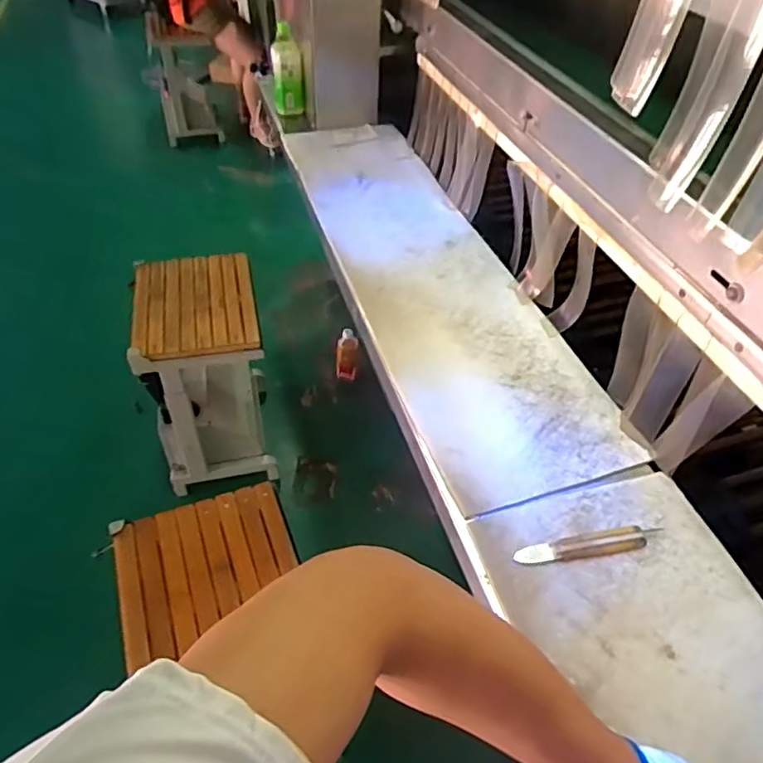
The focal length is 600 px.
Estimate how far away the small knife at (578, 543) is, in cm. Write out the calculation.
Edges: (513, 554), (659, 531)
Actual size parallel to the image plane ≈ 18.2 cm
Apparent size = √((659 − 513)² + (554 − 531)²) = 148 px
Depth = focal length × actual size / apparent size = 600 × 18.2 / 148 = 73.8 cm
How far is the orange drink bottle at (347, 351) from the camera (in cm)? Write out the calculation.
Edges: (349, 328), (346, 381)
Actual size parallel to the image plane ≈ 17.4 cm
Apparent size = √((349 − 346)² + (381 − 328)²) = 53 px
Depth = focal length × actual size / apparent size = 600 × 17.4 / 53 = 197.0 cm
